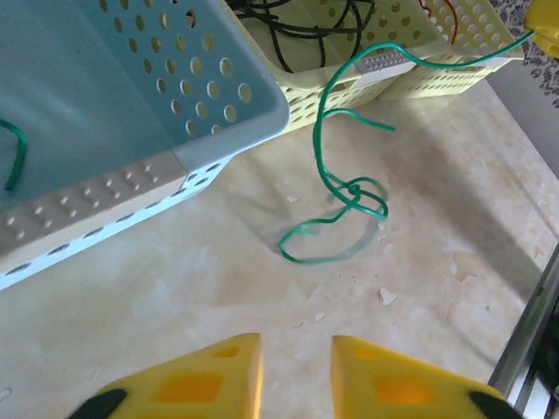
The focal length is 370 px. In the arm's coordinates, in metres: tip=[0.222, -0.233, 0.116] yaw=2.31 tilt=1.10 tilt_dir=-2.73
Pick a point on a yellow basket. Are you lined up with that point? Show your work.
Yellow basket: at (314, 84)
Going straight down, the gripper lands at: (175, 392)
Offset right in the image ≈ 0.019 m
Offset up in the image ≈ 0.130 m
Image right, in the arm's axes = (cos(yaw), sin(yaw)) = (cos(2.31), sin(2.31)) = (-0.674, 0.739)
Image up, in the arm's axes = (-sin(yaw), cos(yaw)) = (-0.739, -0.674)
Move = offset right * image right + offset up * image up = 0.019 * (-0.674, 0.739) + 0.130 * (-0.739, -0.674) = (-0.109, -0.074) m
New position = tip + move = (0.222, -0.233) + (-0.109, -0.074) = (0.113, -0.307) m
Length of the move = sqrt((-0.109)^2 + (-0.074)^2) = 0.132 m
Lined up (within 0.02 m)? 0.132 >= 0.02, so no
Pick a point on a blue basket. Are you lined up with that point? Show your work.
Blue basket: at (216, 112)
Going straight down, the gripper lands at: (175, 392)
Offset right in the image ≈ -0.016 m (measured parallel to the ground, though from here the point appears right of the landing spot)
Offset up in the image ≈ 0.125 m
Image right, in the arm's axes = (cos(yaw), sin(yaw)) = (cos(2.31), sin(2.31)) = (-0.674, 0.739)
Image up, in the arm's axes = (-sin(yaw), cos(yaw)) = (-0.739, -0.674)
Move = offset right * image right + offset up * image up = -0.016 * (-0.674, 0.739) + 0.125 * (-0.739, -0.674) = (-0.082, -0.096) m
New position = tip + move = (0.222, -0.233) + (-0.082, -0.096) = (0.140, -0.329) m
Length of the move = sqrt((-0.082)^2 + (-0.096)^2) = 0.126 m
Lined up (within 0.02 m)? 0.126 >= 0.02, so no
